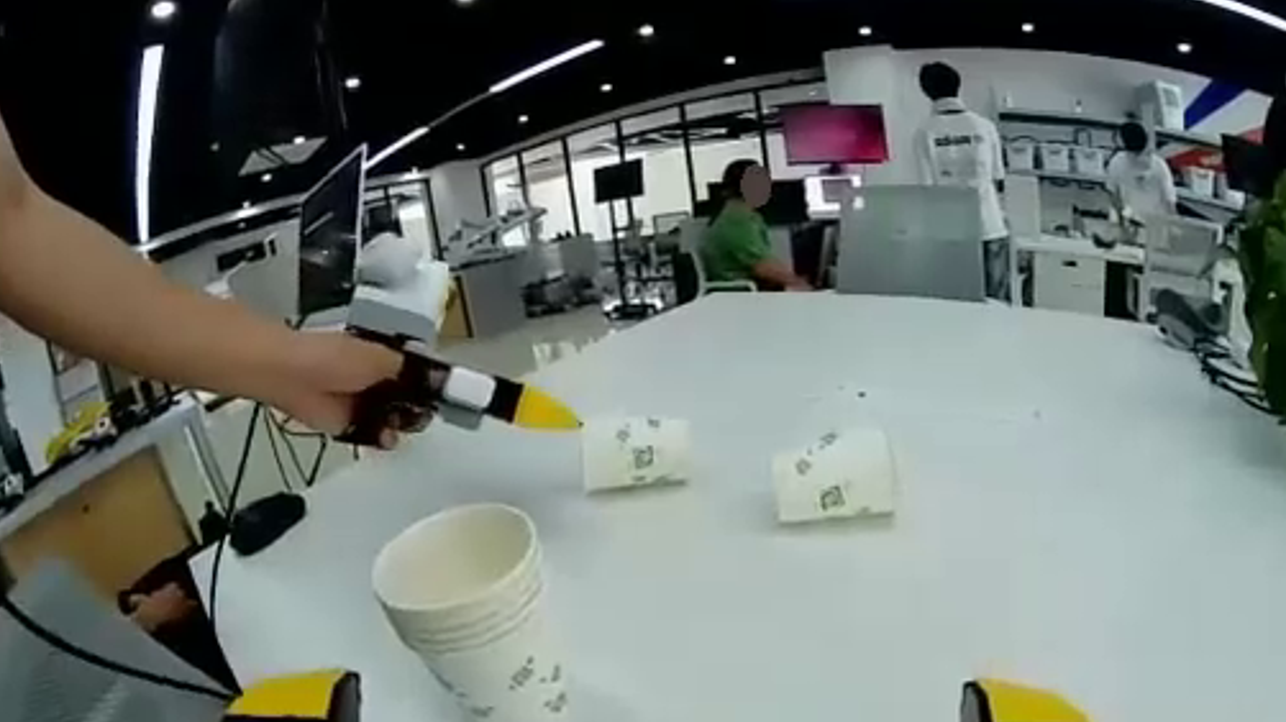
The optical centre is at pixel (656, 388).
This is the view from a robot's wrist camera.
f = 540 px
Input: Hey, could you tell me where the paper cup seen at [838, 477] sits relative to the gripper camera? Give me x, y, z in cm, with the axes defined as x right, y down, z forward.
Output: (11.8, 3.5, 33.6)
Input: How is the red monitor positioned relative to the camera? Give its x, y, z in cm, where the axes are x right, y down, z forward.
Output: (92.8, -165.6, 262.7)
